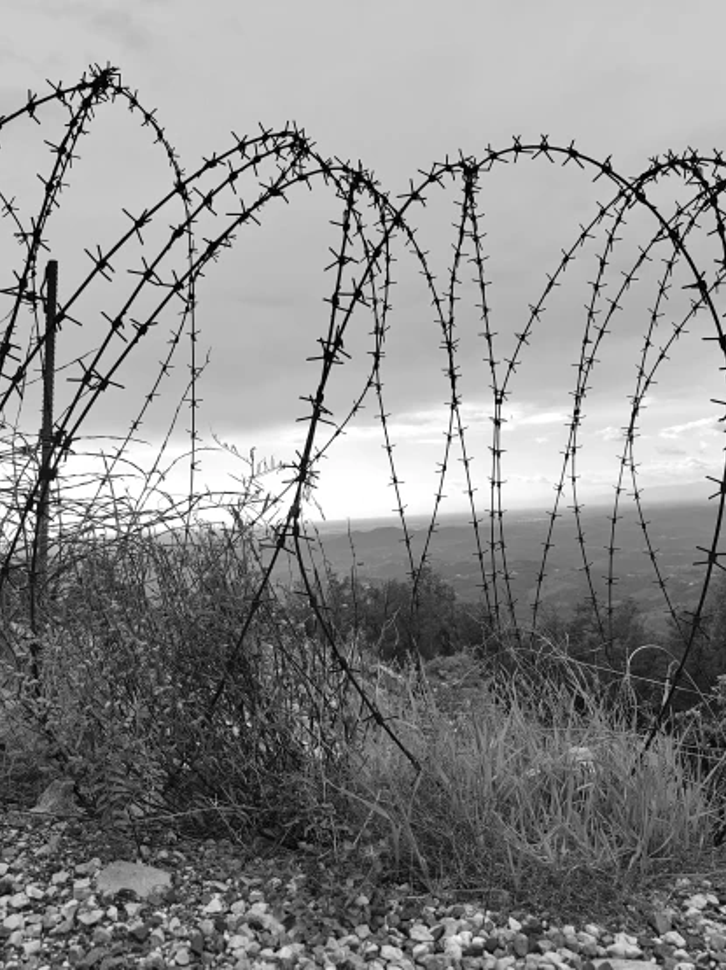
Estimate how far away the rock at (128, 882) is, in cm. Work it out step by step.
Endpoints: (94, 877), (172, 883)
Real span ≈ 23.8 cm
Span in the image = √((172 - 94)² + (883 - 877)²) = 78 px
Focal length ≈ 800 px
Distance = focal length × real span / span in the image = 800 × 23.8 / 78 = 244.1 cm
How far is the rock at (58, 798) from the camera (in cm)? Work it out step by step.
Endpoints: (31, 808), (78, 808)
Real span ≈ 17.2 cm
Span in the image = 78 - 31 = 47 px
Distance = focal length × real span / span in the image = 800 × 17.2 / 47 = 292.8 cm
